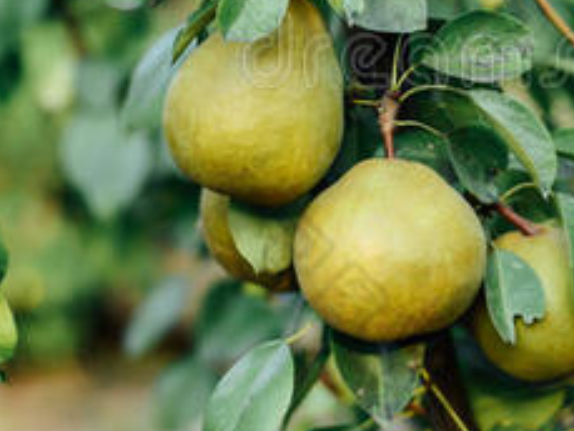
Could you estimate how far the pear at [259, 111] is from the camera?
76.4 centimeters
Planning a pinch grasp: is the pear at [259, 111] narrower than the 5 centimeters finger gap?
no
